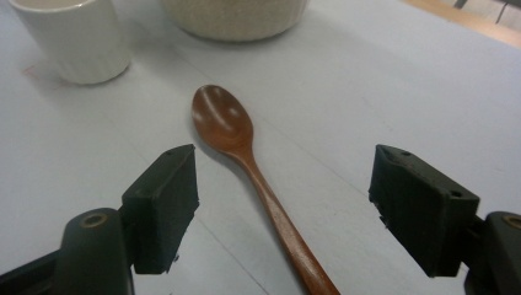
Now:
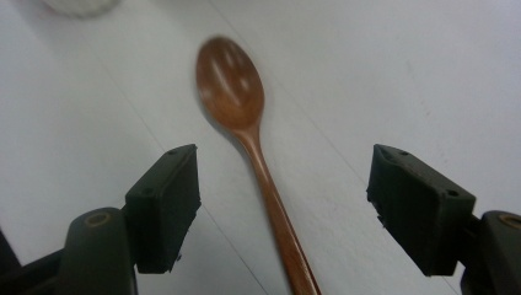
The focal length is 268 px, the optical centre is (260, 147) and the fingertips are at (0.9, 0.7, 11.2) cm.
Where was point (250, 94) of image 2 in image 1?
[240, 122]
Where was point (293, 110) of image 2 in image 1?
[279, 135]
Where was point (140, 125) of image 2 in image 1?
[139, 161]
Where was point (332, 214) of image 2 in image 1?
[333, 219]
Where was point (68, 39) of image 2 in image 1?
[75, 102]
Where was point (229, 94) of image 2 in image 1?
[222, 123]
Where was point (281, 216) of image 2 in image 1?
[285, 223]
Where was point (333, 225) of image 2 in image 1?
[338, 229]
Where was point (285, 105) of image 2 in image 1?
[272, 132]
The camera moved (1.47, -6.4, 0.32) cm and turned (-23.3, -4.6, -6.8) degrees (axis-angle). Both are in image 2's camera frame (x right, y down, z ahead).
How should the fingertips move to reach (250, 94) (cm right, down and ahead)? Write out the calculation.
Match in image 1: (240, 122)
Lens distortion: small
Without the rotation = (240, 122) rotated by (23.3, 4.6, 6.8) degrees = (271, 0)
Shift in y = 0 − 94 = -94 px
Pixels from centre = 0 − 147 = -147 px
Depth = (focal length × move down − pixels from centre × move ahead) ÷ shift = (268 × (-6.4) − (-147) × 0.32) ÷ (-94) = (-1715.2 − (-47.04)) ÷ (-94) = -1668.16 ÷ (-94) = 17.7 cm
Right of the camera = (x − centre x) × depth ÷ focal length = (250 − 260) × 17.7 ÷ 268 = -0.7 cm
Down from the camera = (y − centre y) × depth ÷ focal length = (94 − 147) × 17.7 ÷ 268 = -3.5 cm
From the fingertips = (right, down, depth) − fingertips = (-0.7, -3.5, 17.7) − (0.9, 0.7, 11.2) = (-1.6, -4.2, 6.5) cm
Between the fingers? no
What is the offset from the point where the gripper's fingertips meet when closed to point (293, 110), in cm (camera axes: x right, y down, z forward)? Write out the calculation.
Match in image 1: (279, 135)
Lens distortion: small
Without the rotation = (279, 135) rotated by (23.3, 4.6, 6.8) degrees = (313, 21)
Shift in y = 21 − 110 = -89 px
Pixels from centre = 21 − 147 = -126 px
Depth = (focal length × move down − pixels from centre × move ahead) ÷ shift = (268 × (-6.4) − (-126) × 0.32) ÷ (-89) = (-1715.2 − (-40.32)) ÷ (-89) = -1674.88 ÷ (-89) = 18.8 cm
Right of the camera = (x − centre x) × depth ÷ focal length = (293 − 260) × 18.8 ÷ 268 = 2.3 cm
Down from the camera = (y − centre y) × depth ÷ focal length = (110 − 147) × 18.8 ÷ 268 = -2.6 cm
From the fingertips = (right, down, depth) − fingertips = (2.3, -2.6, 18.8) − (0.9, 0.7, 11.2) = (1.4, -3.3, 7.6) cm
Between the fingers? no
